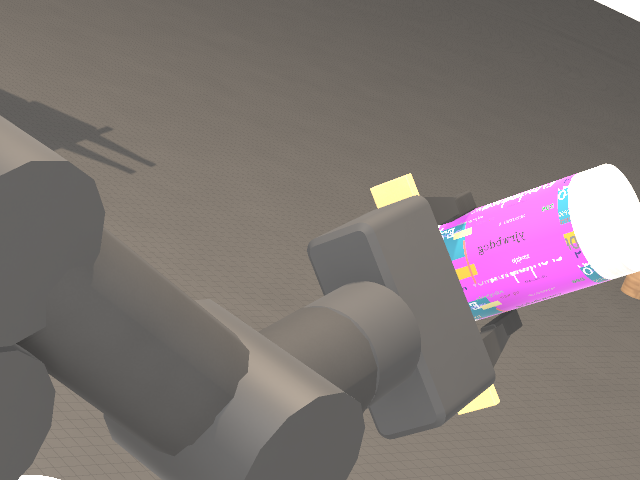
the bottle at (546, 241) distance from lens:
75.5 centimeters
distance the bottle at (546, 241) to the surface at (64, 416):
34.2 centimeters
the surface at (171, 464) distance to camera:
57.1 centimeters
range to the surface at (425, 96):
227.2 centimeters
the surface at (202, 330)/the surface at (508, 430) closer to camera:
the surface at (202, 330)
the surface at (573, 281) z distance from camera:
76.3 centimeters
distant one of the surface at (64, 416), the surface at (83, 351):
the surface at (64, 416)
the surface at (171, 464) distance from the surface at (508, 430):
63.5 centimeters
